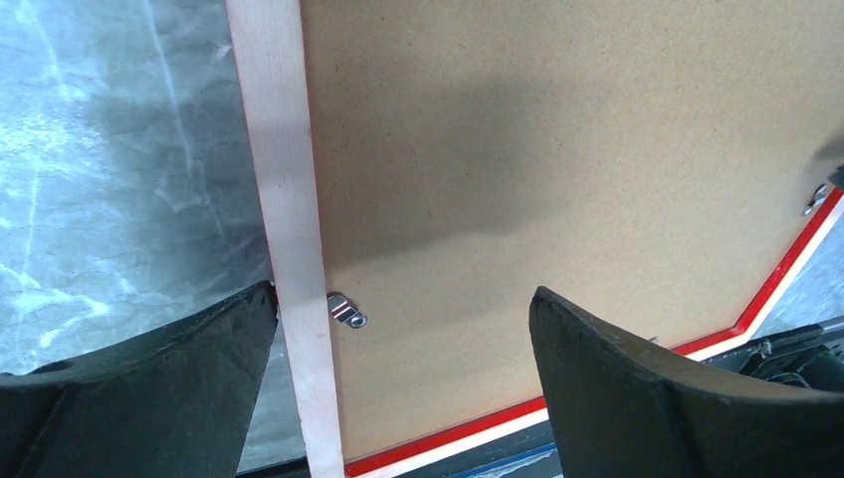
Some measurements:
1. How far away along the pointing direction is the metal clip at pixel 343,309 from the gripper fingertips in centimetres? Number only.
0.8
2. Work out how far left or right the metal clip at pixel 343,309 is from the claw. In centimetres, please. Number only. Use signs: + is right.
-2.5
